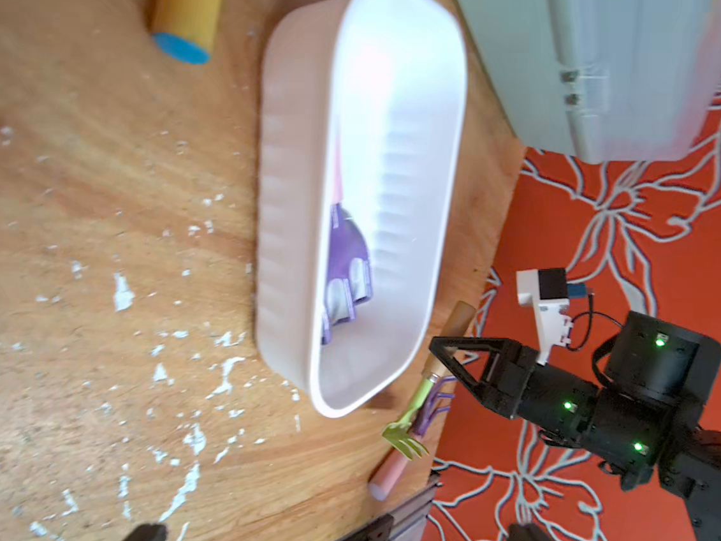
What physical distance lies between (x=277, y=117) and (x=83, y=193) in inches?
4.16

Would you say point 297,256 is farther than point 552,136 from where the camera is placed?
No

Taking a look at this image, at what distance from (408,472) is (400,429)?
4.92 inches

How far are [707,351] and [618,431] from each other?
92mm

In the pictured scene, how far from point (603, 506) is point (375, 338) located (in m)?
0.57

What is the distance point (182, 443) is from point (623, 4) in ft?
1.47

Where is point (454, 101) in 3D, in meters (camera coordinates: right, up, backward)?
(0.068, 0.116, -0.332)

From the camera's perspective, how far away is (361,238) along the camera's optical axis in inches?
13.72

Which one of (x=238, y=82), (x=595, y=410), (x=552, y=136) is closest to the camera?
(x=238, y=82)

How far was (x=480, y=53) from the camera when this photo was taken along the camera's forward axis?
0.49 meters

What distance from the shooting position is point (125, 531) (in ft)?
0.76

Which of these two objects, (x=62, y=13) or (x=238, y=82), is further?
(x=238, y=82)

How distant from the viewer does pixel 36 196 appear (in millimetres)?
167

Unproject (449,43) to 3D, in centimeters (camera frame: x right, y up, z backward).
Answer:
(5.9, 14.2, -30.4)

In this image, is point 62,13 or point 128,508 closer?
point 62,13

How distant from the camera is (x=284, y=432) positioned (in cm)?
34.4

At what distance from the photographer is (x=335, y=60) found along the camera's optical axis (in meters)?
0.21

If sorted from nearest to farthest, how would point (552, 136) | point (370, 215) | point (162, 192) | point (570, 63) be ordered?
point (162, 192) < point (370, 215) < point (570, 63) < point (552, 136)

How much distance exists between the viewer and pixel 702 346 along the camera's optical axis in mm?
367

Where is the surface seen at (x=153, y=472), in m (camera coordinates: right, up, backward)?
(-0.124, -0.114, -0.242)

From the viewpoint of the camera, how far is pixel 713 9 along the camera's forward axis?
363 millimetres

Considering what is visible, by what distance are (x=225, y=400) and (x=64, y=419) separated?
0.342 feet

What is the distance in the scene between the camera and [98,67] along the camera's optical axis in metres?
0.18
